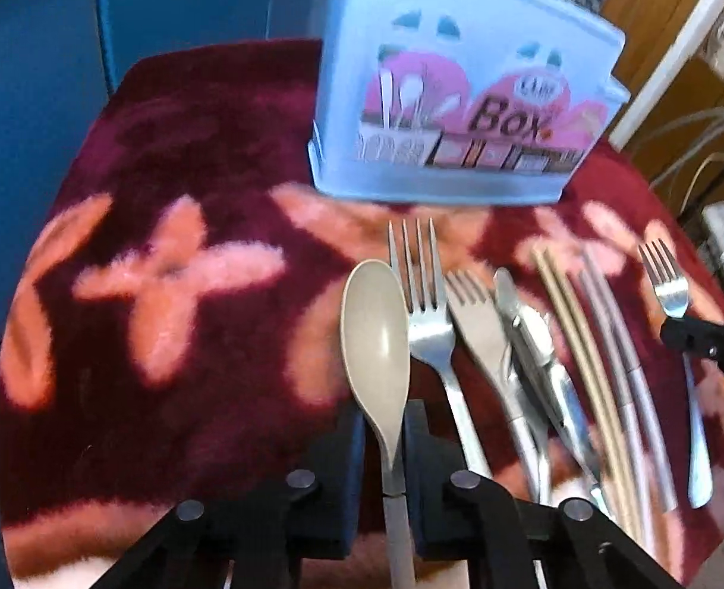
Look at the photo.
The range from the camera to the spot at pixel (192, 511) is 0.064 meters.
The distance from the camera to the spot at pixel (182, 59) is 0.293 meters.
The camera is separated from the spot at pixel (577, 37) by 0.123 meters.
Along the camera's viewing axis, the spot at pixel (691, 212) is 0.407 meters out.
